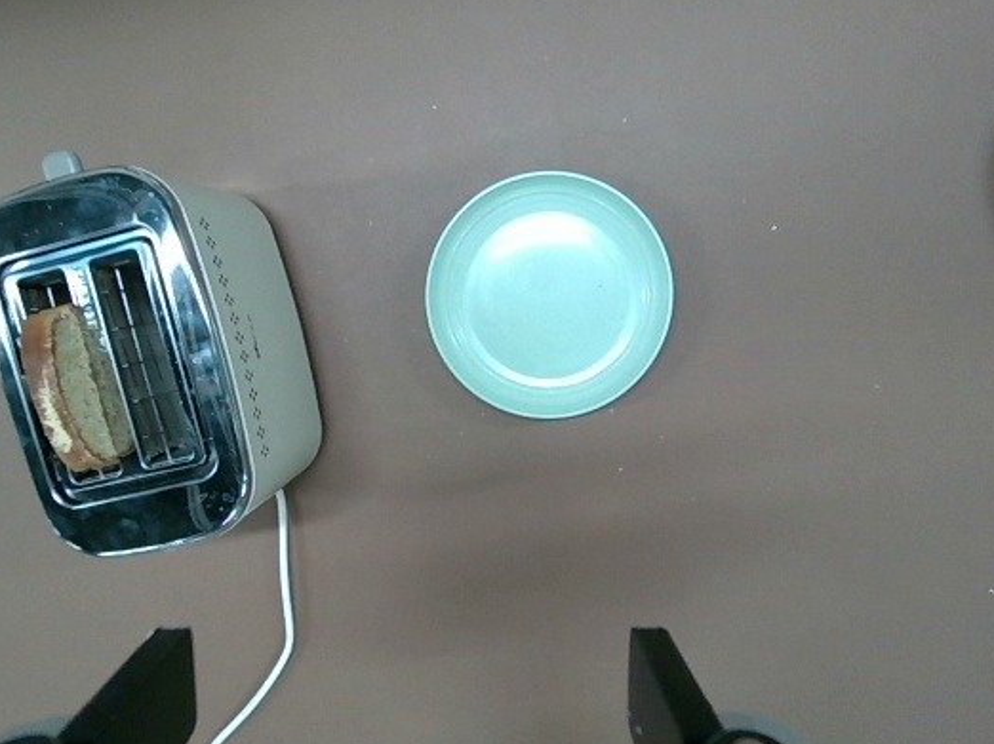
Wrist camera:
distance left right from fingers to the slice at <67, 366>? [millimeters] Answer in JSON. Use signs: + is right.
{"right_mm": -228}

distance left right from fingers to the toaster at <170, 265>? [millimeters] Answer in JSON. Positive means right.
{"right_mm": -173}

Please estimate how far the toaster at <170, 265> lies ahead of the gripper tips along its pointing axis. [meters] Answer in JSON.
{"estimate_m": 0.307}

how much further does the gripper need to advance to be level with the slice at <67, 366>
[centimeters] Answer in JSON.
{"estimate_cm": 28.3}

